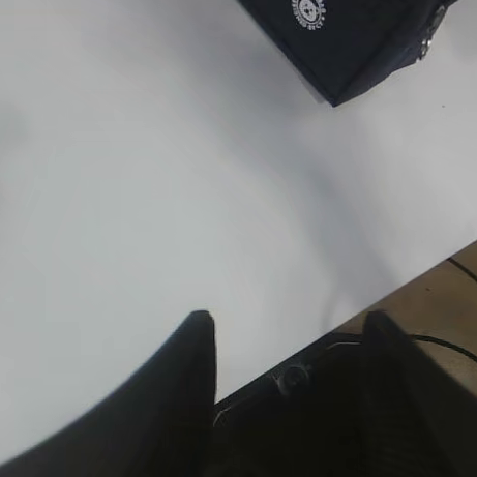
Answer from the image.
Q: how far are the fingertips from the small white round logo at [307, 5]? [cm]

36.7 cm

